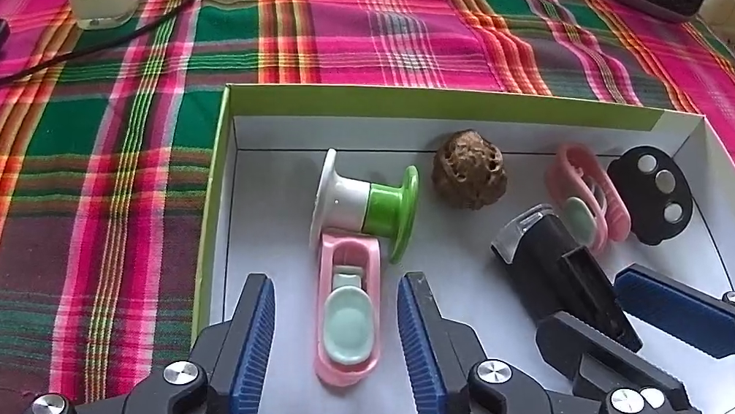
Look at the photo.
With the cloth at (44, 263) as the reference, the pink clip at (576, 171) lies to the right in the picture.
Horizontal move in the image needed to bring the walnut to the cloth at (44, 263): left.
Vertical direction in the photo, the cloth at (44, 263) to the pink clip: up.
The vertical direction in the picture that takes the cloth at (44, 263) to the walnut is up.
